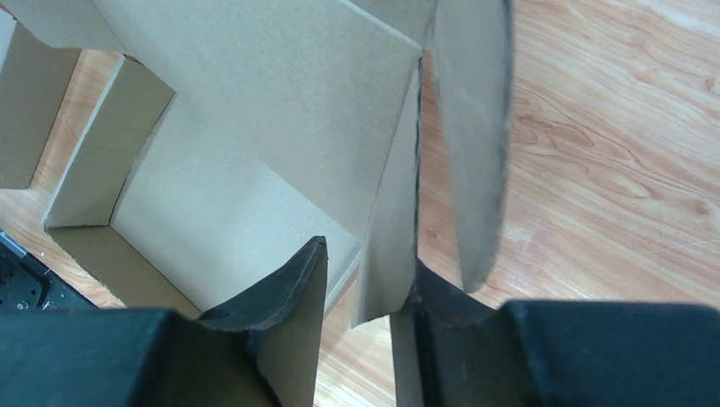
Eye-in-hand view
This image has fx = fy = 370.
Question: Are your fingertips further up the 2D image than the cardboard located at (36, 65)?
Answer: No.

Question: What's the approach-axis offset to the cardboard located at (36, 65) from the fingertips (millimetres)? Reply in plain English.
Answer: Along where the gripper points, the separation between its tips and the cardboard located at (36, 65) is 256 millimeters.

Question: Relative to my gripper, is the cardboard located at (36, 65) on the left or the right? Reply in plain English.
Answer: To bring the tool in line with the cardboard located at (36, 65), nudge it left.

